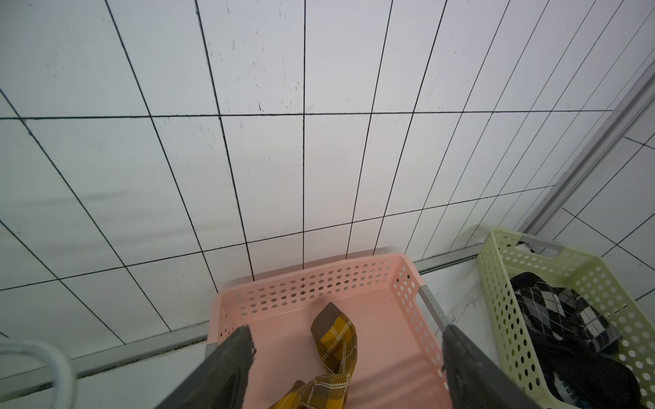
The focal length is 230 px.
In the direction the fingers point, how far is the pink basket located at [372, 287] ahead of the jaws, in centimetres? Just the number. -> 24
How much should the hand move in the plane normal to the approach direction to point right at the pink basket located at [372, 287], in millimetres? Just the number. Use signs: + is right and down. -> (60, 220)
